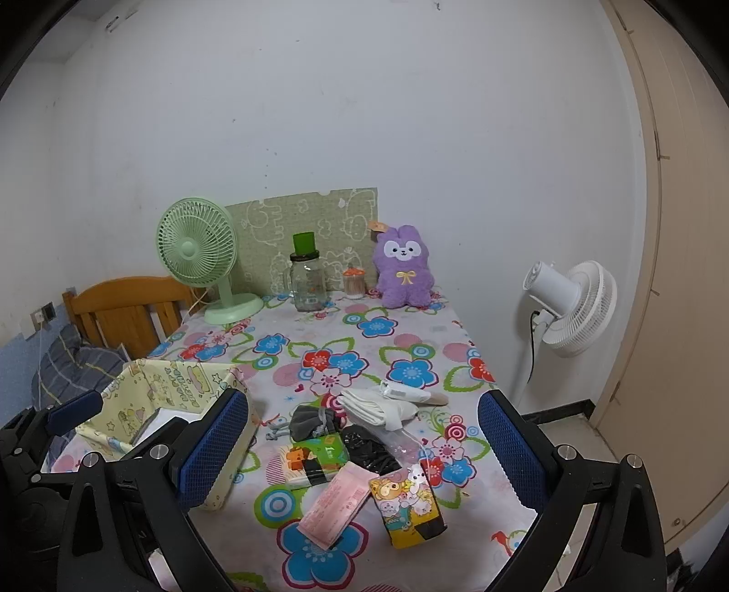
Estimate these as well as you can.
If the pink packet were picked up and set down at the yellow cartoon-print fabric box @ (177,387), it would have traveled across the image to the left.
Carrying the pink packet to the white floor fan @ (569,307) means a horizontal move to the right in the frame.
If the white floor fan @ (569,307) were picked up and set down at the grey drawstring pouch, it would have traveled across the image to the left.
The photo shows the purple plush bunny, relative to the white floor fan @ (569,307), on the left.
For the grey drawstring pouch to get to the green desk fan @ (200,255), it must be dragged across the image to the left.
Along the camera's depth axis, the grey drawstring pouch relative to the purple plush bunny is closer.
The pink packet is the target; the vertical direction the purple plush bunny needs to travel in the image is down.
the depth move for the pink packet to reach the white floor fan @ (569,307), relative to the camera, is farther
